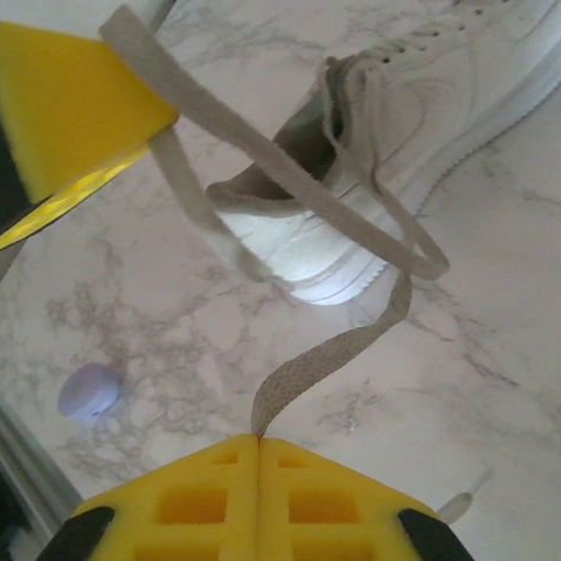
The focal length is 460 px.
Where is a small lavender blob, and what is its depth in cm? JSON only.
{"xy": [90, 390], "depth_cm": 38.9}
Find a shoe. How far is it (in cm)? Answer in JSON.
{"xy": [431, 105], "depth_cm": 25.4}
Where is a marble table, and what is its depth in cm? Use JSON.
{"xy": [538, 352], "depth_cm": 23.0}
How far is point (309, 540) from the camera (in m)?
0.059
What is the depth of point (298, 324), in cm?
32.4
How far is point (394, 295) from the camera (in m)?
0.282
